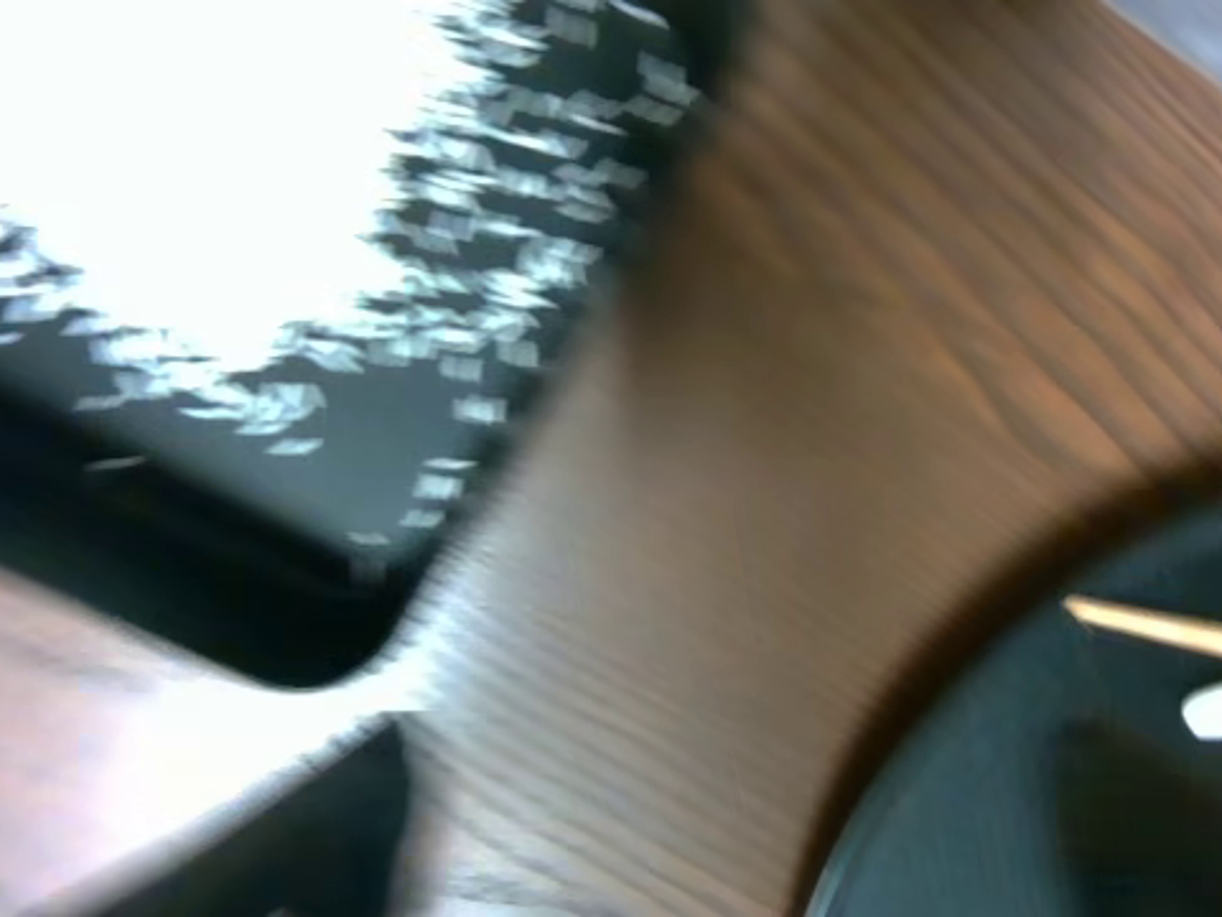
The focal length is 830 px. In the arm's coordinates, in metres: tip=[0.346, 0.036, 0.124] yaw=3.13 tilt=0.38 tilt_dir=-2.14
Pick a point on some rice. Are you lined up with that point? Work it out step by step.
Rice: pixel (197, 154)
Spot straight below the gripper: (631, 517)
Error right in the image ≈ -0.099 m
Error up in the image ≈ 0.089 m
Image right, in the arm's axes = (cos(yaw), sin(yaw)) = (cos(3.13), sin(3.13)) = (-1.000, 0.012)
Image up, in the arm's axes = (-sin(yaw), cos(yaw)) = (-0.012, -1.000)
Move = error right × image right + error up × image up = -0.099 × (-1.000, 0.012) + 0.089 × (-0.012, -1.000) = (0.098, -0.090) m
Goal = tip + move = (0.346, 0.036) + (0.098, -0.090) = (0.444, -0.054) m
Distance to move = √(0.098² + (-0.090)²) = 0.133 m
Lined up (within 0.02 m)? 0.133 ≥ 0.02, so no
